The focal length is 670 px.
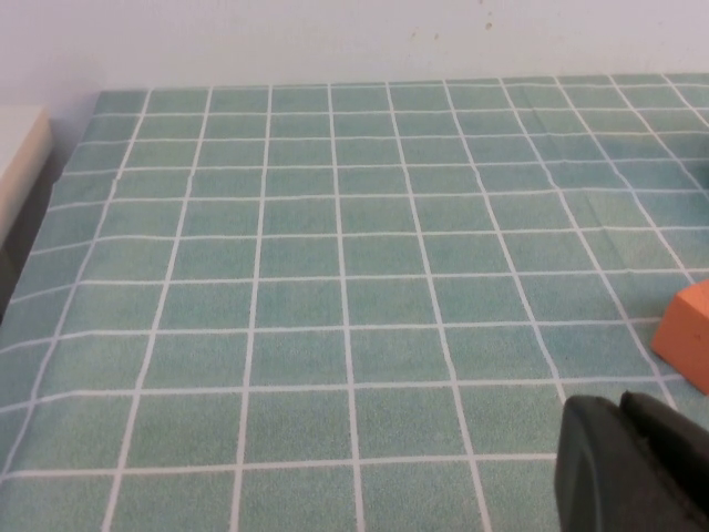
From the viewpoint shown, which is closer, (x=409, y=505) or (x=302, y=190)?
(x=409, y=505)

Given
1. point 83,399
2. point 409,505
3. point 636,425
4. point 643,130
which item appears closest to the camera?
point 636,425

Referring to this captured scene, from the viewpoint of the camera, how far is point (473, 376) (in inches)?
12.68

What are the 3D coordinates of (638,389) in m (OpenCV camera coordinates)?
(0.132, 0.055, 0.318)

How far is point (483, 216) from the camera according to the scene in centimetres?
42.6

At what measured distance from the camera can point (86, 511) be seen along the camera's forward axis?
0.267 m

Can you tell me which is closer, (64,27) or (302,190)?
(302,190)

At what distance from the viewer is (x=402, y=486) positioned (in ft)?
0.908

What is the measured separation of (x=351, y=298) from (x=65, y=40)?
13.55 inches

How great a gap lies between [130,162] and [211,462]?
10.33 inches

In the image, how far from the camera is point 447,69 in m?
0.580

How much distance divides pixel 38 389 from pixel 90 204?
15.4 centimetres

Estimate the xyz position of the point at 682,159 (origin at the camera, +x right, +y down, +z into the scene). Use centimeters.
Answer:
(23.2, -8.1, 48.5)

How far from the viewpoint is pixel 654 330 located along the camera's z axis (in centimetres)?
34.8

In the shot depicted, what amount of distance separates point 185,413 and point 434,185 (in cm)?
23.3

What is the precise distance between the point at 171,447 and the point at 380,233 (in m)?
0.182

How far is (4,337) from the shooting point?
1.115 ft

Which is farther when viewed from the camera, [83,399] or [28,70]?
[28,70]

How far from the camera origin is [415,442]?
0.293 metres

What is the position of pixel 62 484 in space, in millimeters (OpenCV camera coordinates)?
(-119, 86, 276)

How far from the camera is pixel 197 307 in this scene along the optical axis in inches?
14.06

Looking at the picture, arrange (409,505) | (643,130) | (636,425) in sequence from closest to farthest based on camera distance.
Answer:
(636,425)
(409,505)
(643,130)

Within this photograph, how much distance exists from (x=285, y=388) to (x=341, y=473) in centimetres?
5.3
